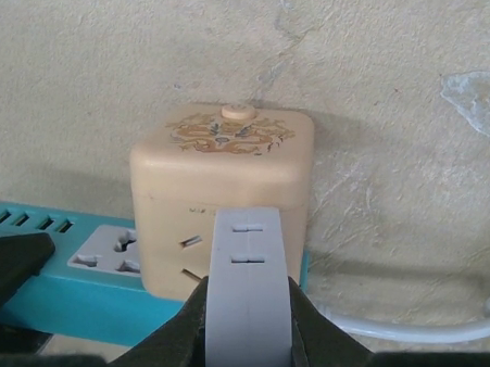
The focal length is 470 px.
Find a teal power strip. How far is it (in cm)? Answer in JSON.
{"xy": [91, 304], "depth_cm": 18.5}
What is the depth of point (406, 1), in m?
0.162
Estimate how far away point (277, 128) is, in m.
0.165
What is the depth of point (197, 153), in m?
0.144
